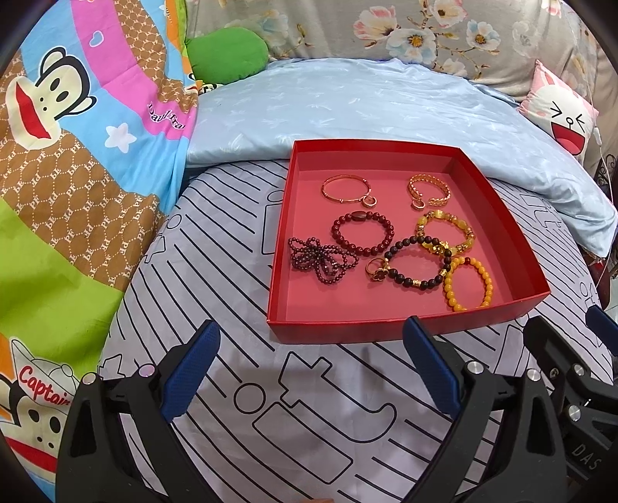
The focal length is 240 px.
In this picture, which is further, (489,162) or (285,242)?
(489,162)

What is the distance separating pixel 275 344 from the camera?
18.0 centimetres

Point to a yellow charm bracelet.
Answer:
(444,232)

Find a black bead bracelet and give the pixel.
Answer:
[419, 263]

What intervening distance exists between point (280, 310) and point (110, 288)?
23.2cm

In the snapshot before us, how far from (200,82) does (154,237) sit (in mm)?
653

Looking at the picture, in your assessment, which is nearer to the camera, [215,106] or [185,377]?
[185,377]

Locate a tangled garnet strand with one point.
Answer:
(321,261)

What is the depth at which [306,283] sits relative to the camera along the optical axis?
0.21 meters

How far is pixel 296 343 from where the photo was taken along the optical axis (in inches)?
7.01

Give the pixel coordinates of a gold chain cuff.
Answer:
(429, 190)

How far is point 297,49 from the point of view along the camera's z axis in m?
0.74

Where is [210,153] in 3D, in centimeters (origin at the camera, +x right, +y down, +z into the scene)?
(-15.5, -15.5, 32.9)

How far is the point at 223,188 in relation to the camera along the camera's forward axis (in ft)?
1.04

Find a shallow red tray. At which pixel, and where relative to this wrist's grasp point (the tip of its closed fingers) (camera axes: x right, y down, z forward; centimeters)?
[348, 329], offset (2.5, 1.5, 1.5)

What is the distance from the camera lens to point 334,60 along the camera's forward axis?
2.434ft

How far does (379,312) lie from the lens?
0.19 meters

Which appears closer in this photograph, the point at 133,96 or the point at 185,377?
the point at 185,377

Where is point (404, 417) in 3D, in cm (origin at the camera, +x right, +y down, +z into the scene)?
(7.0, 12.2, 13.4)

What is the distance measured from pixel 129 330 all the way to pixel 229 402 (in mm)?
135

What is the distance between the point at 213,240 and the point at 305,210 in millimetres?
111

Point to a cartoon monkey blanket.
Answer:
(77, 155)

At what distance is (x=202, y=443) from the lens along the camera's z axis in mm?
126
